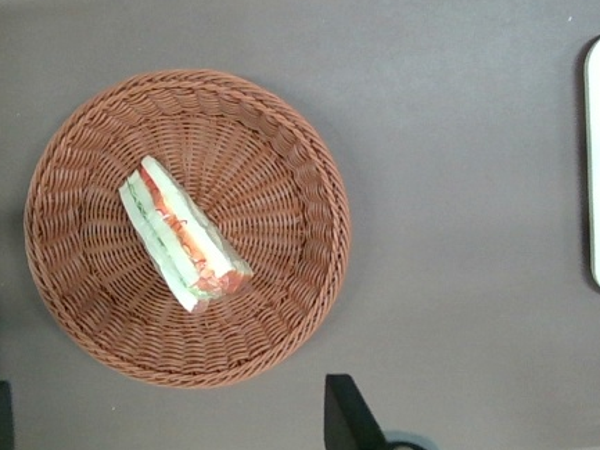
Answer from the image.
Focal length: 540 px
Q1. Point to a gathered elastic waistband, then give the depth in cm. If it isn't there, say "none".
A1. none

